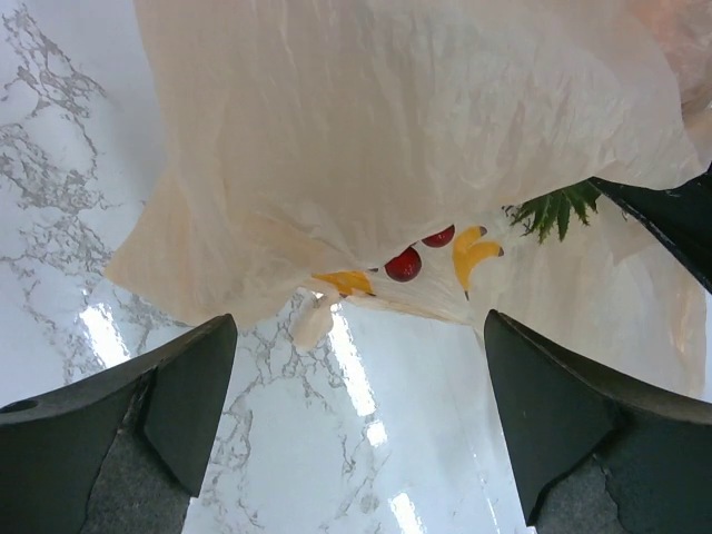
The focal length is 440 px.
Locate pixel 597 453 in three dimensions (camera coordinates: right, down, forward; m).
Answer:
(0.042, 0.033, 0.077)

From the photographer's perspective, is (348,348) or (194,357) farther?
(348,348)

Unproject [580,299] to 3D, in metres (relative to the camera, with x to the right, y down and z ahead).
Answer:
(0.165, 0.024, 0.328)

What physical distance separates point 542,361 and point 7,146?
239mm

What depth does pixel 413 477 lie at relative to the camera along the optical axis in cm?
28.8

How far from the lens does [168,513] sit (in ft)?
0.338

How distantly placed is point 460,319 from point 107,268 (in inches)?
8.27

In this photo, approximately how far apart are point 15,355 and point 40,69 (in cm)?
13.4

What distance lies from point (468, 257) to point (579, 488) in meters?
0.215

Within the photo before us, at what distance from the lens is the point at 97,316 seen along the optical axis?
215 millimetres

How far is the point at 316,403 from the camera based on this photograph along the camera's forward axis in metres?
0.260

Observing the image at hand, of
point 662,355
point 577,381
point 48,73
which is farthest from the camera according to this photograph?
point 662,355

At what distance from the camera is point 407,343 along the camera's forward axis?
0.280 meters

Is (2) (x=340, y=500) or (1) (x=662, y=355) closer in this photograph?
(2) (x=340, y=500)

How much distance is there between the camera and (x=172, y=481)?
0.105 metres

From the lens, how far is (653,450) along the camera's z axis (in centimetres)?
6.3

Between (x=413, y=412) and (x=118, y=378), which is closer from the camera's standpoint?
(x=118, y=378)

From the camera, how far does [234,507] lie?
245 mm

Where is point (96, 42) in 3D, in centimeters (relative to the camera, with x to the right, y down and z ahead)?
(-12.8, -10.9, 20.7)

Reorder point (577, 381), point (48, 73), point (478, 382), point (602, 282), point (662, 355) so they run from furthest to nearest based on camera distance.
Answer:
point (662, 355), point (602, 282), point (478, 382), point (48, 73), point (577, 381)

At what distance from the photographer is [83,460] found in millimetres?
71

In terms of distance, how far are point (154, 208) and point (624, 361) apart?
0.356 meters

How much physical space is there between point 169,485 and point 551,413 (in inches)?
3.56
